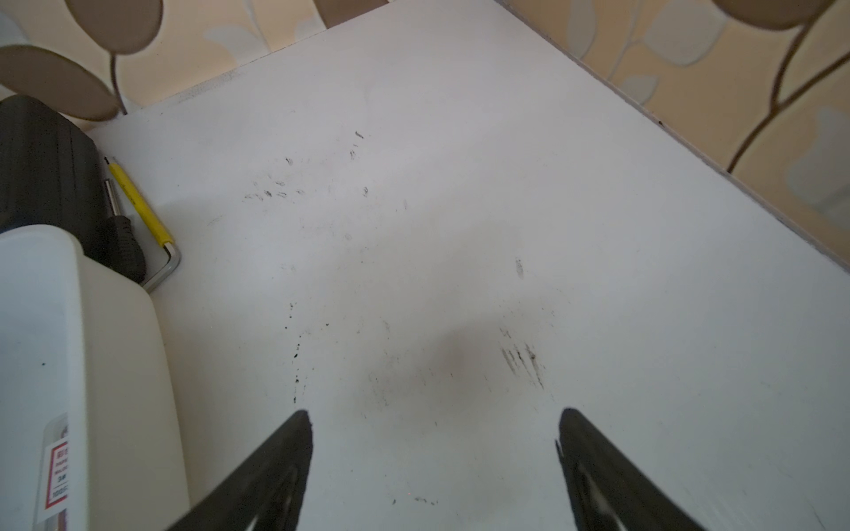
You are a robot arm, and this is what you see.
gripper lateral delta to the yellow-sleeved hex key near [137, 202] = Left 27.5 cm.
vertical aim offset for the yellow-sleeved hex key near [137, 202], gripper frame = Up 1.0 cm.
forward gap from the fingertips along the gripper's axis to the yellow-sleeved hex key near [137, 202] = 20.3 cm.
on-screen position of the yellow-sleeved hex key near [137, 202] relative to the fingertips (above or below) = Above.
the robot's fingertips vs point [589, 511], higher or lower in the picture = Higher.
